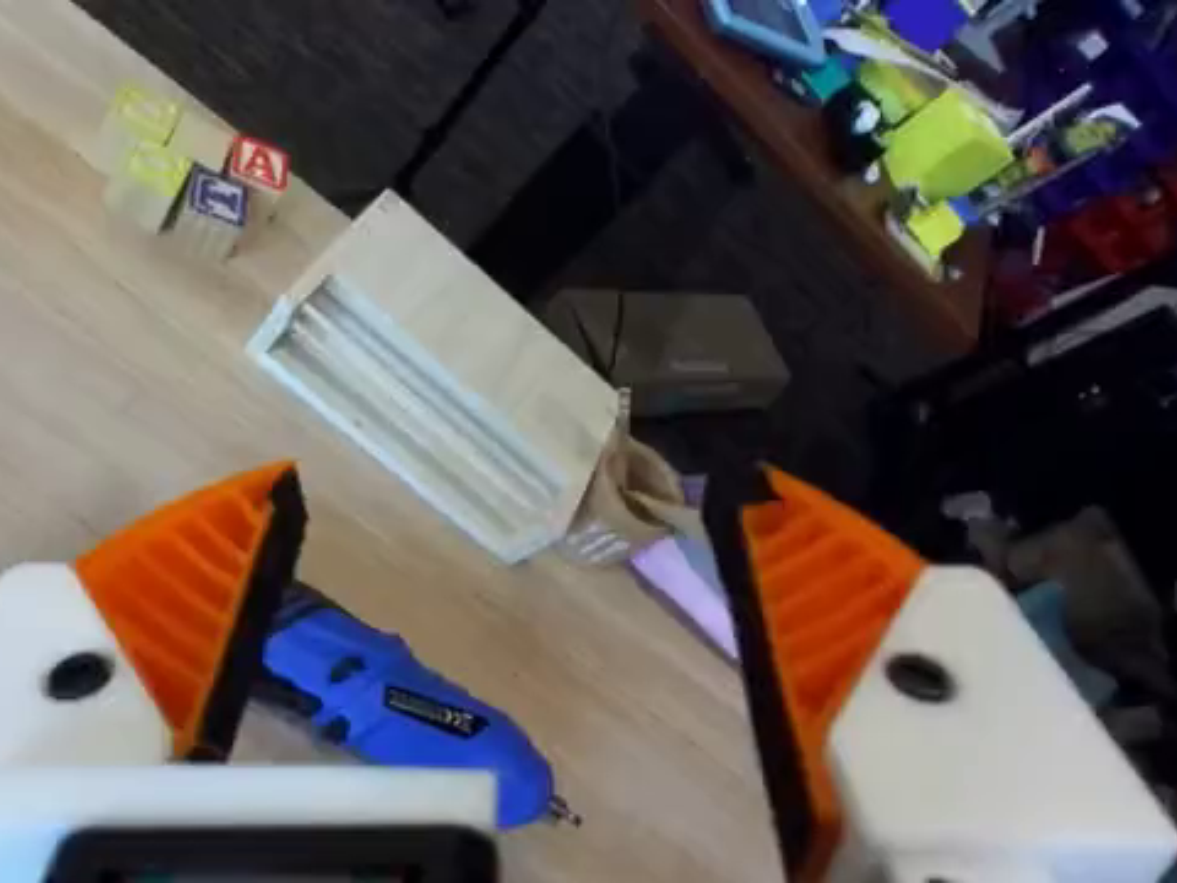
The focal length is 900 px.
What's the actual width across the slatted wooden box @ column 432, row 378? No need to be exact. Use a full sentence.
A gripper closing on the slatted wooden box @ column 432, row 378 needs an opening of about 12 cm.

Need the farther of the screwdriver @ column 373, row 700 and the slatted wooden box @ column 432, row 378 from the camera. Use a full sentence.
Of the pair the screwdriver @ column 373, row 700 and the slatted wooden box @ column 432, row 378, the one farther out is the slatted wooden box.

how far away is the slatted wooden box @ column 432, row 378 from the screwdriver @ column 373, row 700
No need to be exact. Use a full sentence.
Going straight from the screwdriver @ column 373, row 700 to the slatted wooden box @ column 432, row 378 covers 17 cm.

how long is the slatted wooden box @ column 432, row 378 actually, not in the image
No need to be exact. Use a full sentence.
In the real world, the longest dimension of the slatted wooden box @ column 432, row 378 is about 19 cm.

